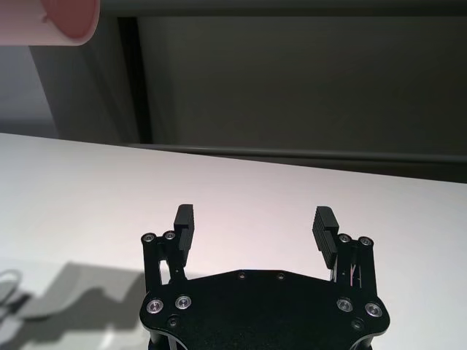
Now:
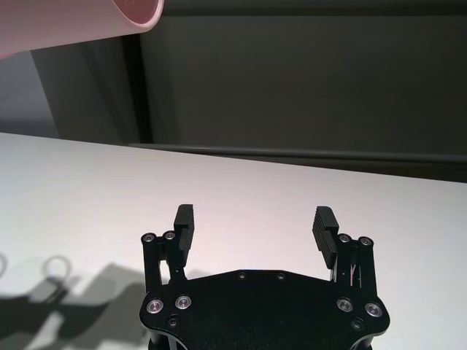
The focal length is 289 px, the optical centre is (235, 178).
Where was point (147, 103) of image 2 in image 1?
[146, 104]
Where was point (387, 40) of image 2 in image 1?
[387, 41]
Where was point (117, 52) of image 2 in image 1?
[117, 52]
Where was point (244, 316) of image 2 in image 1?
[242, 315]
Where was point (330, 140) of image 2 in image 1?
[329, 140]
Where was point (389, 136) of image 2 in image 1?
[388, 137]
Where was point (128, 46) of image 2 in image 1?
[128, 46]
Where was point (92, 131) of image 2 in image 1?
[91, 131]
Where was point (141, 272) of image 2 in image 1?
[141, 272]
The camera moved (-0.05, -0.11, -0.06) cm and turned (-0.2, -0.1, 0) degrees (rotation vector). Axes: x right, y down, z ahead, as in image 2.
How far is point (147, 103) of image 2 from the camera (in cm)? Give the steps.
Match in image 1: (146, 104)
Lens distortion: small
Corrected for the turn = (146, 104) rotated by (0.2, 0.1, 0) degrees = (146, 103)
Disparity in x = 146 - 147 = -1 px, too small to triangulate
Depth ≈ 97.0 cm
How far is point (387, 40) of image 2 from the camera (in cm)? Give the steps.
Match in image 1: (387, 41)
Lens distortion: small
Corrected for the turn = (387, 41) rotated by (0.2, 0.1, 0) degrees = (388, 40)
Disparity in x = 388 - 387 = 1 px, too small to triangulate
Depth ≈ 76.7 cm
